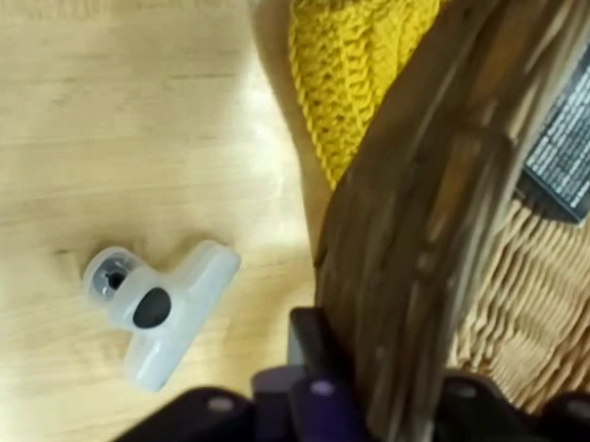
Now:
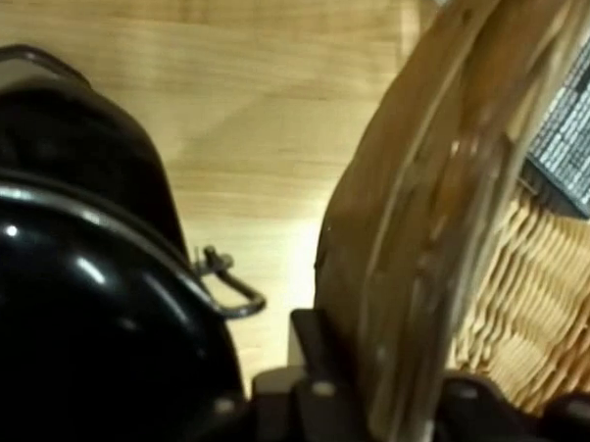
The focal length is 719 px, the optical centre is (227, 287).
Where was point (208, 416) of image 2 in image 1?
on the gripper
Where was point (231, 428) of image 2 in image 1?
on the gripper
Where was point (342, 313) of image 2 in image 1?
on the gripper
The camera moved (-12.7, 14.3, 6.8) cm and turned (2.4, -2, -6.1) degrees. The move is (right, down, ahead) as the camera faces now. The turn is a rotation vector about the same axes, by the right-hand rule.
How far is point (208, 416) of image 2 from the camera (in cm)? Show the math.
In image 1: it moves with the camera, so can't triangulate
Estimated depth ≈ 11.6 cm
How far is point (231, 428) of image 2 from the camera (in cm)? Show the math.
In image 1: it moves with the camera, so can't triangulate
Estimated depth ≈ 11.5 cm
